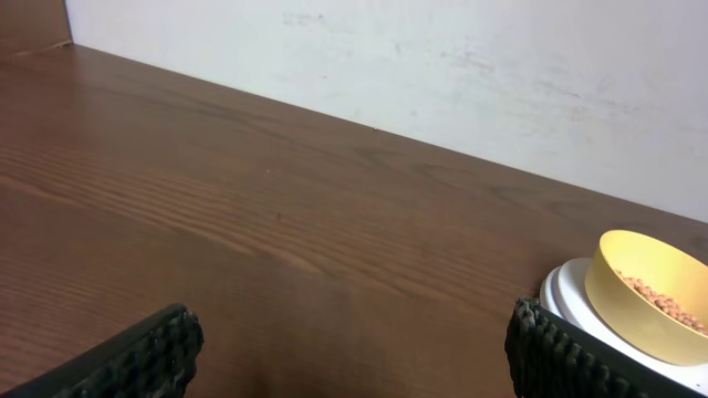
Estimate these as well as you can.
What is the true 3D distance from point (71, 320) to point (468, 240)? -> 36.0 centimetres.
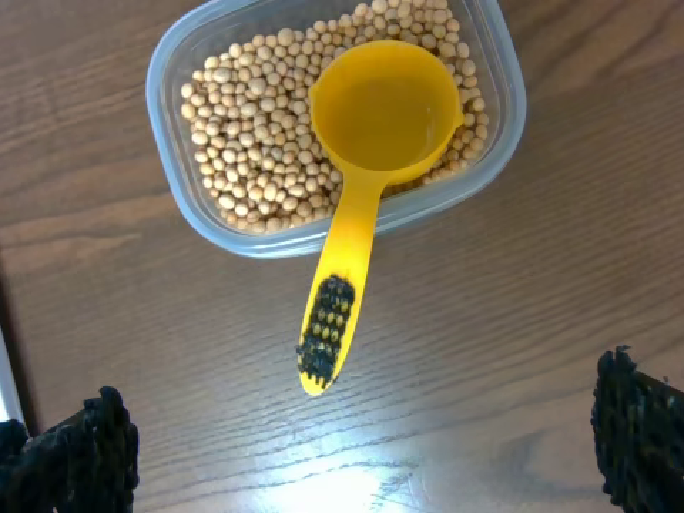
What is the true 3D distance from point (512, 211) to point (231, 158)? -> 15.9 centimetres.
